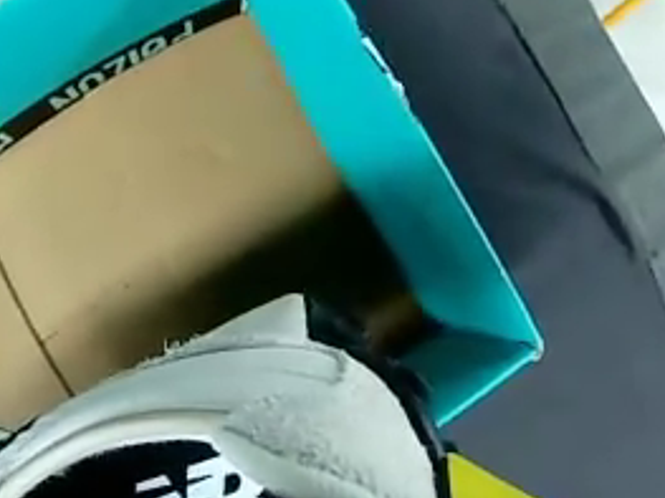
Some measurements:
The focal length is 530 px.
Estimate how far from the lens the teal shoebox seen at (446,236) is. -> Approximately 265 millimeters.
Looking at this photo, is the point at (82,145) farther from the camera than the point at (539,74)? True or false? -> False.
Which one is closer up, the point at (587,195) or the point at (92,150)? -> The point at (92,150).
From the camera, how far is the point at (77,216)? -> Approximately 350 millimeters.
depth from camera for the point at (635,195) -> Approximately 422 millimeters.
distance camera the point at (600,89) -> Approximately 424 millimeters.
how far the point at (92,150) from the teal shoebox seen at (446,236) -> Approximately 257 millimeters.
